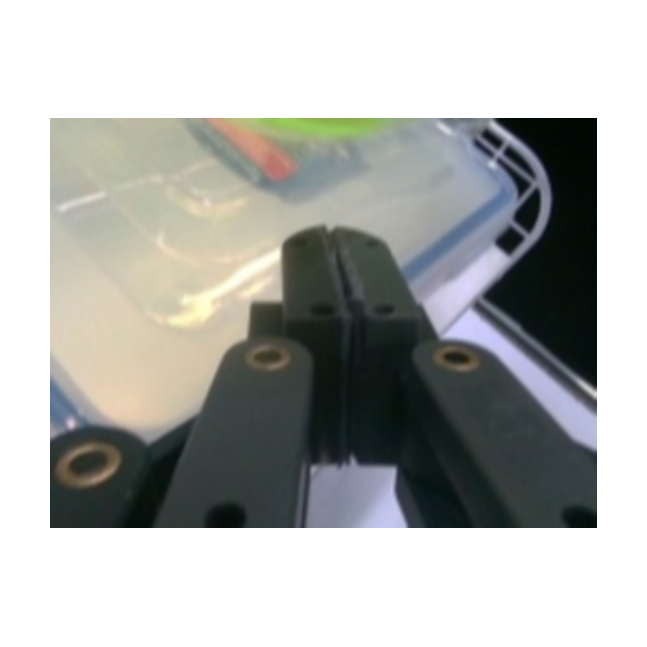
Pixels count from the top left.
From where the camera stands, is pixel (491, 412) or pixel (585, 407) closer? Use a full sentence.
Between pixel (491, 412) and pixel (585, 407), the one that comes first in depth is pixel (491, 412).

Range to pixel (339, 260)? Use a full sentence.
Measured from the camera, pixel (339, 260) is 0.106 m away.

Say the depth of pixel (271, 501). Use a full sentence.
The depth of pixel (271, 501) is 0.054 m.

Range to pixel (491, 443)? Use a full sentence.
The distance between the lens and pixel (491, 443) is 0.064 m.

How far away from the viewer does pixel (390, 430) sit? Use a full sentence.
As far as I can tell, pixel (390, 430) is 0.089 m from the camera.

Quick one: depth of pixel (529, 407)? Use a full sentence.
The estimated depth of pixel (529, 407) from the camera is 0.070 m.

